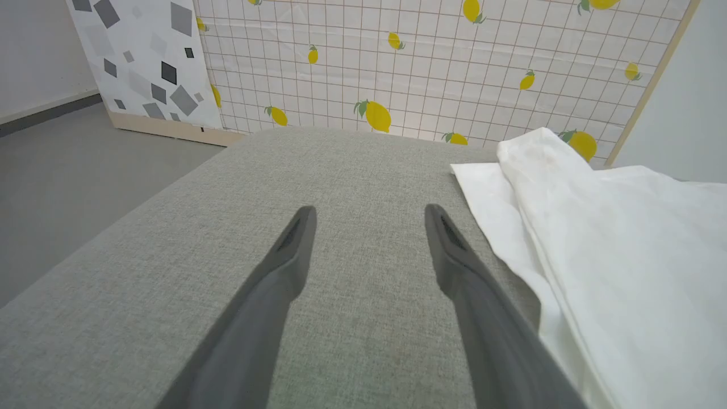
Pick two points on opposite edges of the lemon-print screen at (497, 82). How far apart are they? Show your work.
Physical size ~ 127.8 cm
Opposite edges: (210, 82), (655, 82)
Size in the image = 655 - 210 = 445 px
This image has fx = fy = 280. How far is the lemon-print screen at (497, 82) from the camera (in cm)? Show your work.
Depth = focal length * physical size / size in the image = 280 * 127.8 / 445 = 80.4 cm
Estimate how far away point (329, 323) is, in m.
0.153
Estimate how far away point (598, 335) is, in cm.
13.8
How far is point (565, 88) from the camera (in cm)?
70.8
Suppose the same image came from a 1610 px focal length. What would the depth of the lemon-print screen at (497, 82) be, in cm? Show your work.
Depth = focal length * physical size / size in the image = 1610 * 127.8 / 445 = 462.4 cm
